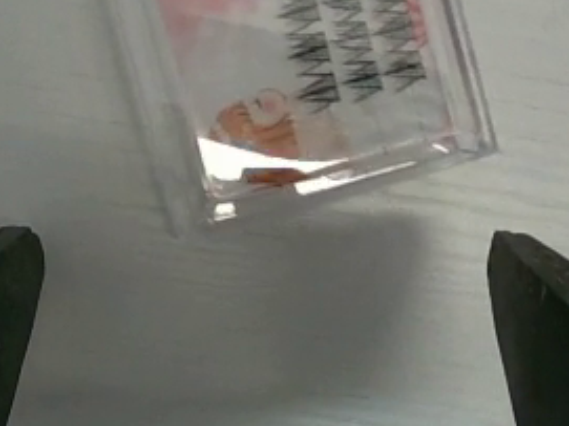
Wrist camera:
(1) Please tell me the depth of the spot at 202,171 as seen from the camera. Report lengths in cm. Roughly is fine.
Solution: 16 centimetres
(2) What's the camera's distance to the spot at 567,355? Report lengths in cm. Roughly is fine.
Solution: 11 centimetres
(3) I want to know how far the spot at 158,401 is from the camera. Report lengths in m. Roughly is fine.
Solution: 0.16 metres
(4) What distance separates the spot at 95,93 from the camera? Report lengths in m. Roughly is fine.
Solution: 0.15 metres
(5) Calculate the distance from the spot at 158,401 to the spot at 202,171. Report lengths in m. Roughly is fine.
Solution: 0.05 metres
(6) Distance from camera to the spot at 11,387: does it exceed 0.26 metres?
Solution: no
